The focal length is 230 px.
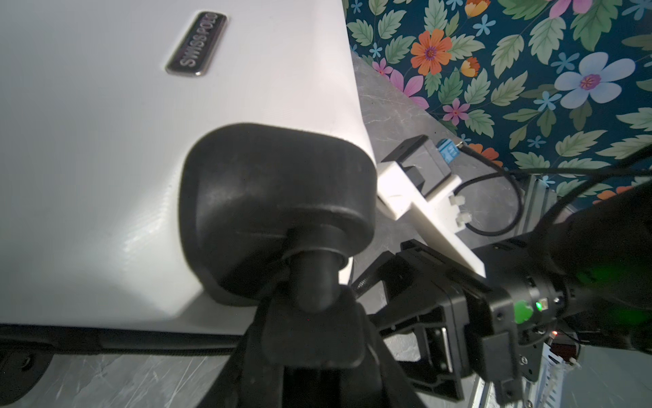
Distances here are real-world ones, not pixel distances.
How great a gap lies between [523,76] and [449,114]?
14.2 centimetres

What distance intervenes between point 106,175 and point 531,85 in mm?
651

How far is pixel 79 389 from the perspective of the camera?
0.24 meters

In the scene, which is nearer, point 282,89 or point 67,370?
point 282,89

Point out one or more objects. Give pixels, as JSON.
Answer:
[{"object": "corner housing", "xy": [275, 211]}]

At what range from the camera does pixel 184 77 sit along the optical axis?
3.78 inches

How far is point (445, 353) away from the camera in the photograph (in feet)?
0.44

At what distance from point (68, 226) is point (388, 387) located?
108 millimetres

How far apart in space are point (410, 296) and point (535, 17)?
0.54 m

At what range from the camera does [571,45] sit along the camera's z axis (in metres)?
0.39

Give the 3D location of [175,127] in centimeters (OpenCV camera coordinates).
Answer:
(-5.0, -2.7, 8.3)

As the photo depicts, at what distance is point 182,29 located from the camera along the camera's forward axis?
0.11 m

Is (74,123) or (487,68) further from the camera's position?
(487,68)

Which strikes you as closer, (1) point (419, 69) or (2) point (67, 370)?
(2) point (67, 370)

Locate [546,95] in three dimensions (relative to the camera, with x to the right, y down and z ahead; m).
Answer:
(0.449, -0.199, 0.440)

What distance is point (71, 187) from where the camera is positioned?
3.00 inches

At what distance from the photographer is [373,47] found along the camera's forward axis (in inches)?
22.66

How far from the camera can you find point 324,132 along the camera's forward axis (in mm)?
85
